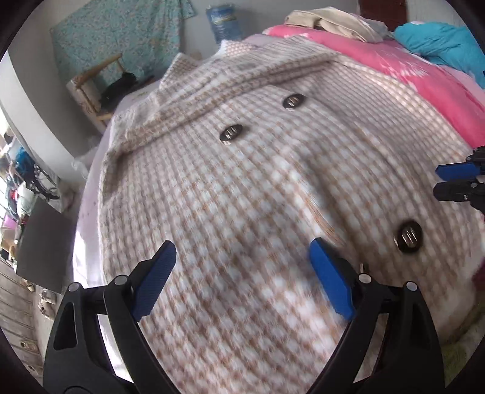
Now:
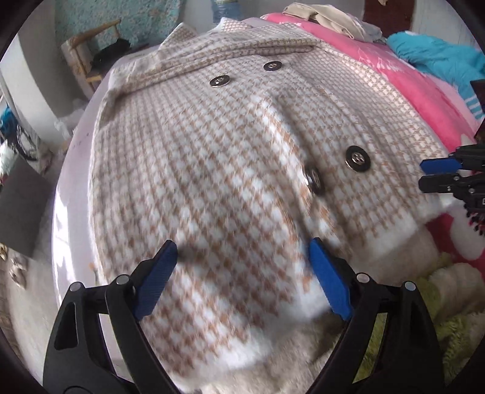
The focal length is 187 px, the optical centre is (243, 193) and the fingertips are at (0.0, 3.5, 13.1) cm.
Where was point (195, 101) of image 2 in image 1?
[204, 167]
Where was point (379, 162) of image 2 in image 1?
[431, 230]
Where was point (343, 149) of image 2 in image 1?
[394, 229]
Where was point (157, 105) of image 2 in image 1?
[161, 172]
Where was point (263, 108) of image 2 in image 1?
[293, 182]
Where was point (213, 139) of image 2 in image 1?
[233, 234]
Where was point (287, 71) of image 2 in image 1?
[313, 107]
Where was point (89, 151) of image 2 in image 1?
[97, 232]
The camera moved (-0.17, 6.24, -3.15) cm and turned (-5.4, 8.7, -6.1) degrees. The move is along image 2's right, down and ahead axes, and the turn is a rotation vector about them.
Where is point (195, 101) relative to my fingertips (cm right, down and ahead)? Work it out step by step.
Same point in image 1: (204, 167)
Lens distortion: too large to triangulate
Estimated depth ≈ 19.1 cm
Right of the camera ≈ -5.6 cm
Down from the camera ≈ -10.7 cm
Offset = (right, down, depth) - fingertips = (-5.6, -10.7, 19.1) - (0.0, 3.5, 13.1) = (-5.6, -14.2, 6.0) cm
Between the fingers? no
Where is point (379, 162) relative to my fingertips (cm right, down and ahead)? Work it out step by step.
Same point in image 1: (431, 230)
Lens distortion: too large to triangulate
Estimated depth ≈ 14.0 cm
Right of the camera ≈ 12.8 cm
Down from the camera ≈ -2.9 cm
Offset = (right, down, depth) - fingertips = (12.8, -2.9, 14.0) - (0.0, 3.5, 13.1) = (12.8, -6.4, 0.9) cm
Between the fingers? no
